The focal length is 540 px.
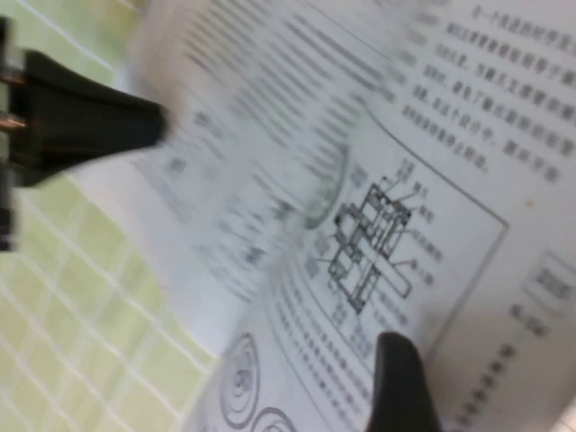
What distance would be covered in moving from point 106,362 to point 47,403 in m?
0.078

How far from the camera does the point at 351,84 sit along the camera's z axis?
9.12 inches

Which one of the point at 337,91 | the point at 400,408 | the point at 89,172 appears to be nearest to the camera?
the point at 400,408

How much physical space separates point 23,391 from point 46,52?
24.7 centimetres

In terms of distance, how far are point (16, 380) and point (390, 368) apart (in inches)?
15.49

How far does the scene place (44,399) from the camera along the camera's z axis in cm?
39.7

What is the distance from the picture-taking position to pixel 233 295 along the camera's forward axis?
269 mm

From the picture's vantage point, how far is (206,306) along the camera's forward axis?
278 millimetres

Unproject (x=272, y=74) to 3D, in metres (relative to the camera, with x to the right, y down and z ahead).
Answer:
(-0.004, -0.070, 0.252)

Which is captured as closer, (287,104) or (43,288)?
(287,104)

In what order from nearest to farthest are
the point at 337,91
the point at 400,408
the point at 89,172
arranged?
1. the point at 400,408
2. the point at 337,91
3. the point at 89,172

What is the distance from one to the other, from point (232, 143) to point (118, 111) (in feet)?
0.190

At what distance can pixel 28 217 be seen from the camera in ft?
1.233

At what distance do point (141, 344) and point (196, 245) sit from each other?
96 mm

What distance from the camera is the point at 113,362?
35.5 centimetres

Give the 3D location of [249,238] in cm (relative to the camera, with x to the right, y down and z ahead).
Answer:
(-1.5, 0.7, 26.1)

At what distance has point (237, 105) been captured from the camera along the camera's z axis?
0.870ft

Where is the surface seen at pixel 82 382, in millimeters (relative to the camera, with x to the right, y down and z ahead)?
(-136, 108, 373)

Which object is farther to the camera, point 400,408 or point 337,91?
point 337,91

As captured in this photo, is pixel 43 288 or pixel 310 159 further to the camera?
pixel 43 288

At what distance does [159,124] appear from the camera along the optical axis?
0.285 m

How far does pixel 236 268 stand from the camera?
26.6 cm
